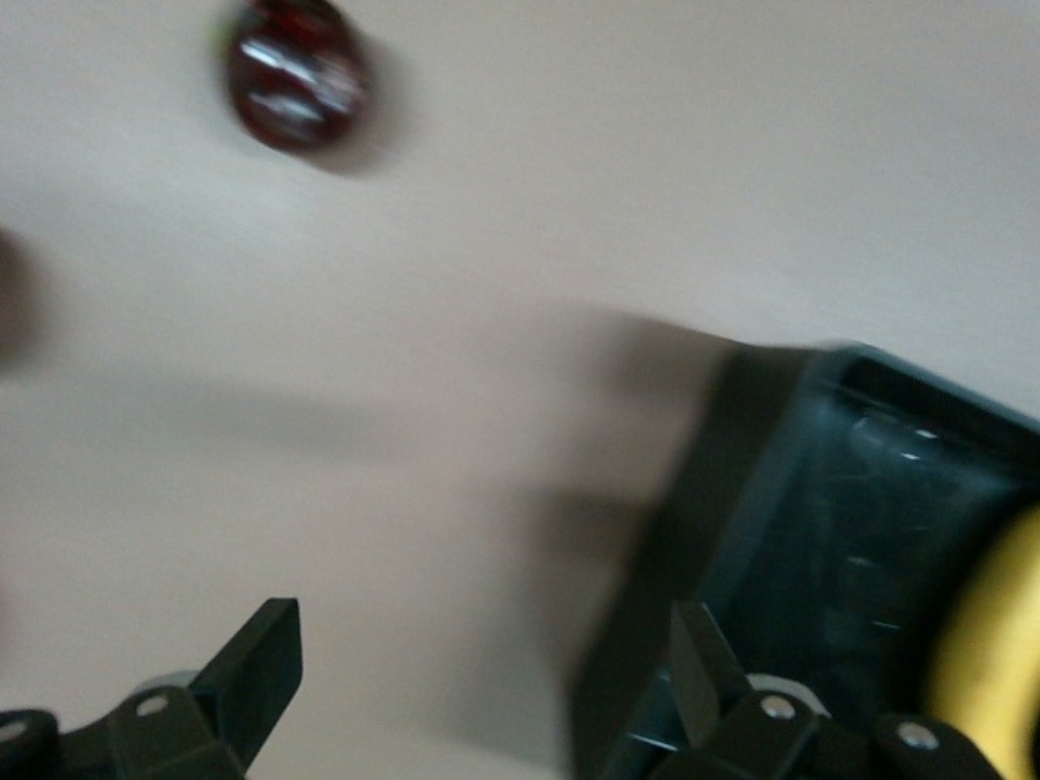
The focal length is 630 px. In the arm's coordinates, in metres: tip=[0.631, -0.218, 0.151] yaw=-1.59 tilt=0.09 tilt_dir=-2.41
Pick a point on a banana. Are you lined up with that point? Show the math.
Banana: at (983, 675)
Going straight down, the gripper lands at: (486, 474)
Gap right in the picture ≈ 0.246 m
Gap up in the picture ≈ -0.105 m
Picture right, in the arm's axes = (cos(yaw), sin(yaw)) = (cos(-1.59), sin(-1.59)) = (-0.019, -1.000)
Picture up, in the arm's axes = (-sin(yaw), cos(yaw)) = (1.000, -0.019)
Move = gap right × picture right + gap up × picture up = 0.246 × (-0.019, -1.000) + (-0.105) × (1.000, -0.019) = (-0.110, -0.244) m
Target = tip + move = (0.631, -0.218) + (-0.110, -0.244) = (0.521, -0.462) m
Length of the move = √((-0.110)² + (-0.244)²) = 0.268 m
Lined up (within 0.02 m)? 0.268 ≥ 0.02, so no
